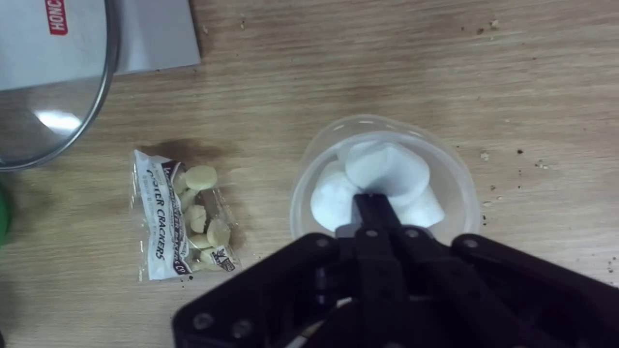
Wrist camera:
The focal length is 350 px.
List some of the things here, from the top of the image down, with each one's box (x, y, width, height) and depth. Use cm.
white paper: [0, 0, 106, 90]; 17.1 cm
white marshmallow: [337, 141, 46, 22]; 17.0 cm
white marshmallow: [345, 142, 85, 59]; 16.3 cm
white marshmallow: [310, 161, 51, 71]; 17.6 cm
white marshmallow: [388, 186, 57, 42]; 17.4 cm

